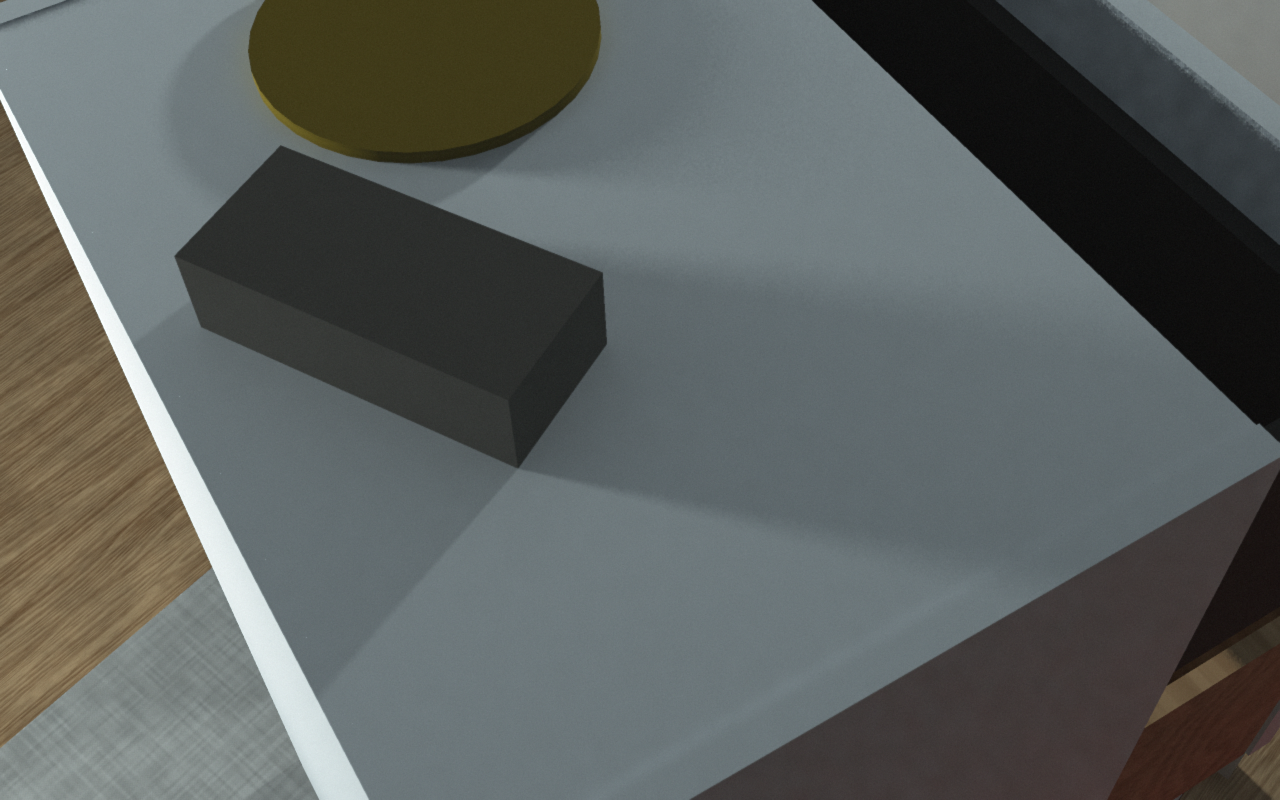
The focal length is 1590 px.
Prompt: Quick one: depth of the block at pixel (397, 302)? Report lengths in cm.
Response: 35.5 centimetres

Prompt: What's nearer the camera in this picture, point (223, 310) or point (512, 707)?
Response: point (512, 707)

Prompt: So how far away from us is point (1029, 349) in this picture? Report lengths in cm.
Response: 37.5 centimetres

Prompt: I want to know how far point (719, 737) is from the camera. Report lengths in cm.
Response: 31.6 centimetres

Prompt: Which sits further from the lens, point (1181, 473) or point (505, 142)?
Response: point (505, 142)

